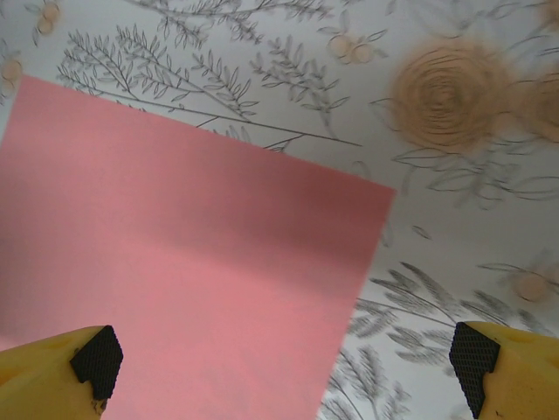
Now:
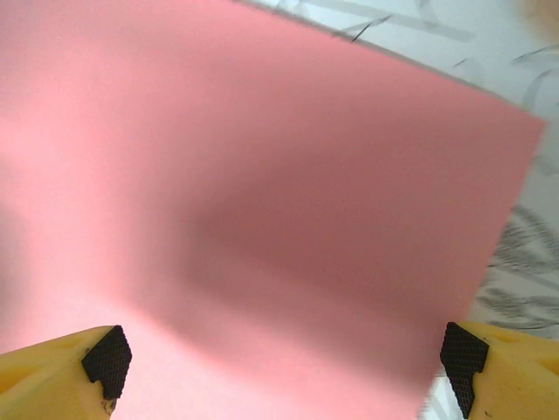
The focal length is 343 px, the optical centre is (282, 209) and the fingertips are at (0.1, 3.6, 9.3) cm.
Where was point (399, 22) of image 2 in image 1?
[309, 139]
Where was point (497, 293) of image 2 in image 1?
[400, 330]
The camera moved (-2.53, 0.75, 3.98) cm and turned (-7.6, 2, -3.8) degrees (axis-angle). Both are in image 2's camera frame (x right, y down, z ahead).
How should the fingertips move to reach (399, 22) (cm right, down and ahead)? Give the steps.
Same point in image 1: (309, 139)
Lens distortion: small
Corrected for the turn = (309, 139) rotated by (7.6, -2, 3.8) degrees = (304, 92)
Shift in x = 304 - 399 = -95 px
Pixels from centre = 304 - 282 = 22 px
Depth = (focal length * move right - pixels from centre * move ahead) / shift = (343 * (-2.53) - 22 * 3.98) / (-95) = (-867.79 - 87.56) / (-95) = -955.35 / (-95) = 10.1 cm
Right of the camera = (x - centre x) * depth / focal length = (399 - 282) * 10.1 / 343 = 3.4 cm
Down from the camera = (y - centre y) * depth / focal length = (22 - 209) * 10.1 / 343 = -5.5 cm
Offset = (right, down, depth) - fingertips = (3.4, -5.5, 10.1) - (0.1, 3.6, 9.3) = (3.3, -9.1, 0.8) cm
Between the fingers? no
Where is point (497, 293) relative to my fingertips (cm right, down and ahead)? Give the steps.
Same point in image 1: (400, 330)
Lens distortion: small
Corrected for the turn = (400, 330) rotated by (7.6, -2, 3.8) degrees = (376, 287)
Shift in x = 376 - 497 = -121 px
Pixels from centre = 376 - 282 = 94 px
Depth = (focal length * move right - pixels from centre * move ahead) / shift = (343 * (-2.53) - 94 * 3.98) / (-121) = (-867.79 - 374.12) / (-121) = -1241.91 / (-121) = 10.3 cm
Right of the camera = (x - centre x) * depth / focal length = (497 - 282) * 10.3 / 343 = 6.5 cm
Down from the camera = (y - centre y) * depth / focal length = (293 - 209) * 10.3 / 343 = 2.5 cm
Offset = (right, down, depth) - fingertips = (6.5, 2.5, 10.3) - (0.1, 3.6, 9.3) = (6.4, -1.1, 1.0) cm
Between the fingers? no
